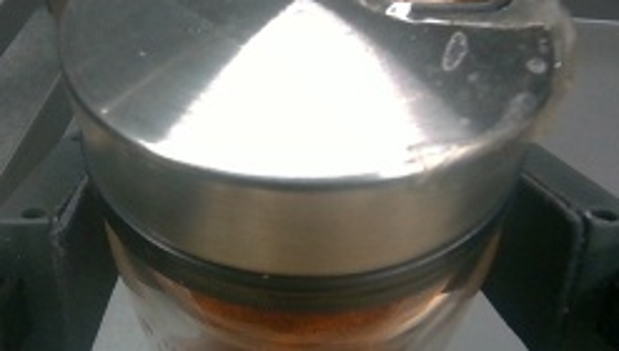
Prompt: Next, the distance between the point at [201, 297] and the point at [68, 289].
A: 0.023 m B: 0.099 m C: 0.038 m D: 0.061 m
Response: A: 0.023 m

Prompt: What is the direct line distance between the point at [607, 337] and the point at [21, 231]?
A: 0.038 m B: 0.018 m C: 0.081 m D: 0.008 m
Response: C: 0.081 m

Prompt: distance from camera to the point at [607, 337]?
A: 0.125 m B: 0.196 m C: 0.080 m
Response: C: 0.080 m

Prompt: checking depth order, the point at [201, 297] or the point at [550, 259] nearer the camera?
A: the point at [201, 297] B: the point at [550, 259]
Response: A: the point at [201, 297]

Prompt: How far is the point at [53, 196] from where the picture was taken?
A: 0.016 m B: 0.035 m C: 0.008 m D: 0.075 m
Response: D: 0.075 m

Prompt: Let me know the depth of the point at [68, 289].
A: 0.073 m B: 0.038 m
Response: A: 0.073 m

